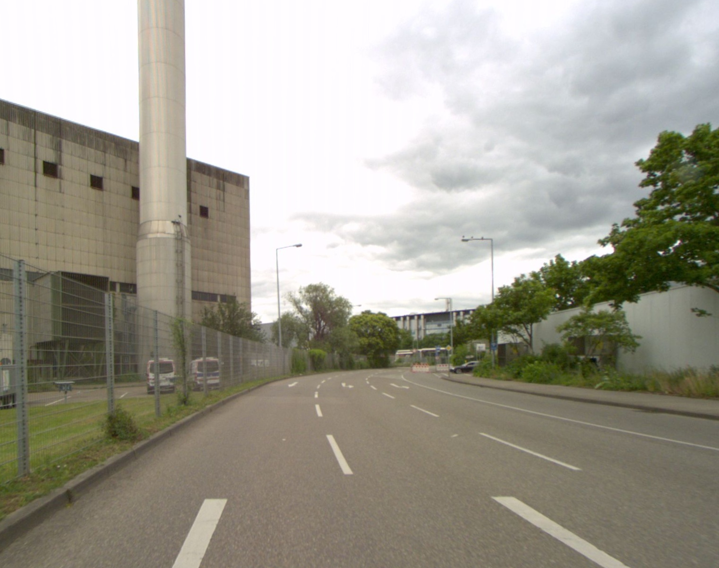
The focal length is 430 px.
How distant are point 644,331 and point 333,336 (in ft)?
154

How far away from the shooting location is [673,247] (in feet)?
55.5

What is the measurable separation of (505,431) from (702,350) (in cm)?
1519

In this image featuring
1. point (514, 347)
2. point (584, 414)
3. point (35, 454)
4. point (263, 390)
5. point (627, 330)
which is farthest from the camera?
point (514, 347)

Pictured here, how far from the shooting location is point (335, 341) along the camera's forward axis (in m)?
68.1

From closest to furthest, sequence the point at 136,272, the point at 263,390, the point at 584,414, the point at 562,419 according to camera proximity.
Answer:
1. the point at 562,419
2. the point at 584,414
3. the point at 263,390
4. the point at 136,272

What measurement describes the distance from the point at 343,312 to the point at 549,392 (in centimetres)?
5206

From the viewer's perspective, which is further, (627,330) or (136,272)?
(136,272)

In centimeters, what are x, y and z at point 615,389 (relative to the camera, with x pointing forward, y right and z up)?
(2034, 1057, -463)

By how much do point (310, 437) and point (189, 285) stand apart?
41.7 metres

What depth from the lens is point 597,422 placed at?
1223 centimetres

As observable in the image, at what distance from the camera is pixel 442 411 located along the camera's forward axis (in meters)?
14.1

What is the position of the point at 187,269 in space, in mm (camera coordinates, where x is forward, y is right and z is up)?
(45907, -19342, 1874)

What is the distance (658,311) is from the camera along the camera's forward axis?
78.2 feet

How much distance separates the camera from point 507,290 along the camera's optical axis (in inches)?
1210

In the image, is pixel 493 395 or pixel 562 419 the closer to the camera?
pixel 562 419

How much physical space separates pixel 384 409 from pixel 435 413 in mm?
1642

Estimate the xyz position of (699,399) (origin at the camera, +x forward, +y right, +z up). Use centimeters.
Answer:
(1646, 1104, -400)

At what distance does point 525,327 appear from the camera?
3768 cm

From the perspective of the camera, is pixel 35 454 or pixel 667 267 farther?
pixel 667 267

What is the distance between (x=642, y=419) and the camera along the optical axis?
42.9ft

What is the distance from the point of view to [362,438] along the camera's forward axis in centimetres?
887

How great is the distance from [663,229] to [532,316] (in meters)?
14.0
